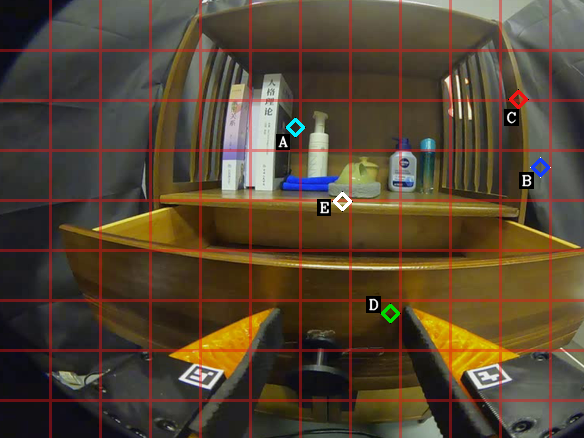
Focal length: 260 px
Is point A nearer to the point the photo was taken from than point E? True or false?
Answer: false
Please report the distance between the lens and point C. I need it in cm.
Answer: Maybe 21 centimetres.
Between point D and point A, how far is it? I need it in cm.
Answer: Roughly 60 centimetres in a straight line.
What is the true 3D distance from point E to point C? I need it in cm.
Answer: Around 31 centimetres.
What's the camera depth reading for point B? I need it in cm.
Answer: I'd say 63 centimetres.
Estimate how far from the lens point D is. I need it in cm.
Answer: I'd estimate 14 centimetres.
